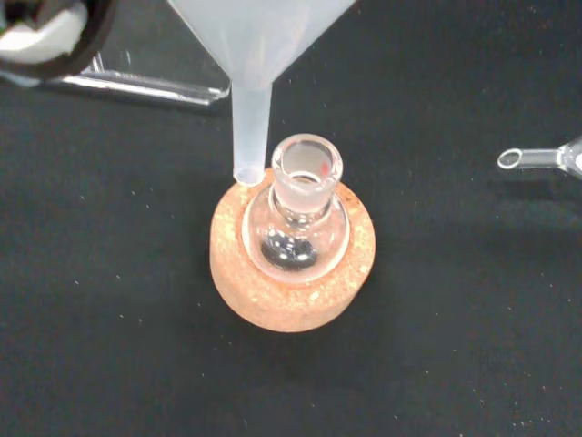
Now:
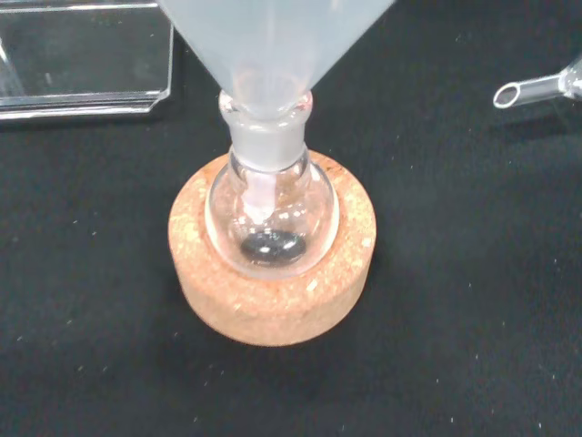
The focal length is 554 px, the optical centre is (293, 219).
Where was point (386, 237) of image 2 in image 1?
[382, 260]
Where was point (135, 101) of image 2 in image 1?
[198, 94]
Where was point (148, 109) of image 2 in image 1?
[207, 103]
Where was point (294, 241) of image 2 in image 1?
[307, 255]
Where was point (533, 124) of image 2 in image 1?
[526, 186]
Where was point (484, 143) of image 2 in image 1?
[480, 194]
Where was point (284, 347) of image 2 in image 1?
[280, 333]
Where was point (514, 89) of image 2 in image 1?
[517, 155]
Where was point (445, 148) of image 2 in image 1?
[447, 192]
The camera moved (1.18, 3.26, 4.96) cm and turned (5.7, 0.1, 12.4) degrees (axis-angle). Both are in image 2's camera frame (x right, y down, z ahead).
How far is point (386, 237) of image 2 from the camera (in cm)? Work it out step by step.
Match in image 1: (382, 260)
Lens distortion: small
Without the rotation = (382, 260) rotated by (-5.7, -0.1, -12.4) degrees = (395, 295)
Disparity in y = 295 - 237 = 58 px
Pixels from centre = 295 - 219 = 76 px
Depth = (focal length × move down - pixels from centre × move ahead) / disparity = (554 × 3.26 - 76 × 4.96) / 58 = (1806.04 - 376.96) / 58 = 1429.08 / 58 = 24.6 cm
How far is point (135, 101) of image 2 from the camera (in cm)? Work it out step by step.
Match in image 1: (198, 94)
Lens distortion: small
Without the rotation = (198, 94) rotated by (-5.7, -0.1, -12.4) degrees = (180, 173)
Disparity in y = 173 - 101 = 72 px
Pixels from centre = 173 - 219 = -46 px
Depth = (focal length × move down - pixels from centre × move ahead) / disparity = (554 × 3.26 - (-46) × 4.96) / 72 = (1806.04 - (-228.16)) / 72 = 2034.2 / 72 = 28.3 cm
